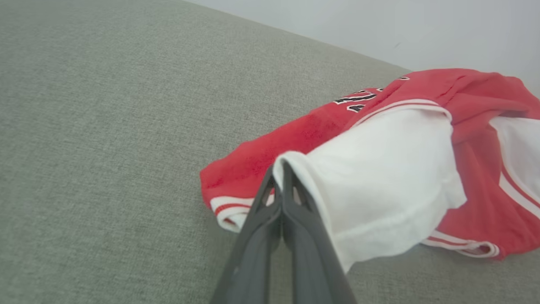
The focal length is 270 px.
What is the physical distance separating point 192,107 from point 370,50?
524mm

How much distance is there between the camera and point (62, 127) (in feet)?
0.571

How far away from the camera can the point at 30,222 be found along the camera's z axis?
0.133m

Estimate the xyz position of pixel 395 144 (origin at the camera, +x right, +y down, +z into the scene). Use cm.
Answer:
(6.7, -0.4, 13.8)

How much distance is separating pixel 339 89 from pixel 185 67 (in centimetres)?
15.7

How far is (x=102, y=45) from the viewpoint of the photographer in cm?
25.0

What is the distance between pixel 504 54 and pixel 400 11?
28.0cm

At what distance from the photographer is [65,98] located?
19.2 cm

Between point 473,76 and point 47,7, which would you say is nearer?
point 473,76

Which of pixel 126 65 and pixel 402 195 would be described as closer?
pixel 402 195

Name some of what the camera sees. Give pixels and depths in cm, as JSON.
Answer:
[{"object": "white sleeve", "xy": [387, 173], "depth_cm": 12.0}]

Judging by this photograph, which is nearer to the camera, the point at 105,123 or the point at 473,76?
the point at 105,123

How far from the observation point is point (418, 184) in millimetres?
126

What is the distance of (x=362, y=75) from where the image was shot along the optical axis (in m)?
0.334

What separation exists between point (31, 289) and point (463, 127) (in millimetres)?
289

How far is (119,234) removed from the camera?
0.140 metres

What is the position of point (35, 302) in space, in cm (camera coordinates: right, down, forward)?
(-10.6, 6.7, 11.4)

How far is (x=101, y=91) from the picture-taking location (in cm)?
20.4
